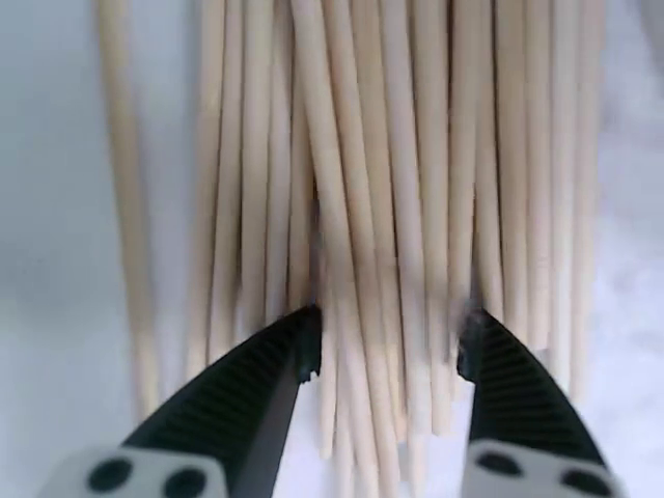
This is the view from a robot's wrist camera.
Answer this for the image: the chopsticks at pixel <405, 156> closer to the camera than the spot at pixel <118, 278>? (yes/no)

Yes

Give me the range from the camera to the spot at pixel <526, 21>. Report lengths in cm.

Around 12 centimeters

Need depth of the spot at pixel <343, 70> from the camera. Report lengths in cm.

Around 12 centimeters

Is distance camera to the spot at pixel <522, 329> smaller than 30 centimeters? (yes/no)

Yes

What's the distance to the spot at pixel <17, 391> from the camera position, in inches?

Around 6 inches

